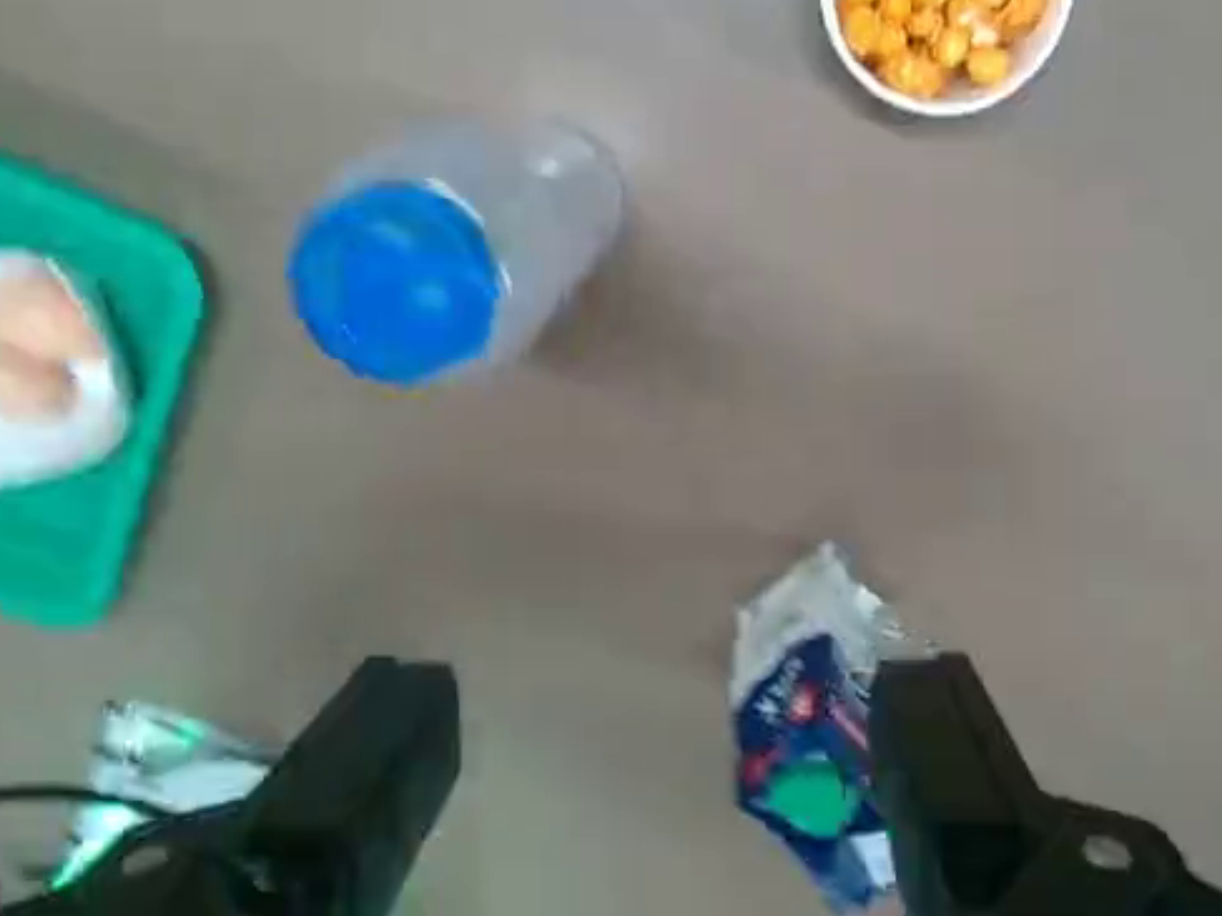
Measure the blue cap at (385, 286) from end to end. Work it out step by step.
True size: about 6.3 cm
Edges: (305, 321), (486, 242)
Size in the image = sqrt((486 - 305)^2 + (321 - 242)^2) = 197 px
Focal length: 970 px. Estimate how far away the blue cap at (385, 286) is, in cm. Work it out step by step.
Depth = focal length * true size / size in the image = 970 * 6.3 / 197 = 31.0 cm
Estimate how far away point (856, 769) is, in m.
0.421
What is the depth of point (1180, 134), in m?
0.519
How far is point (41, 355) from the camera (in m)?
0.538
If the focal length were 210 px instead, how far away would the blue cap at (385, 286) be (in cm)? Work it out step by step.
Depth = focal length * true size / size in the image = 210 * 6.3 / 197 = 6.7 cm
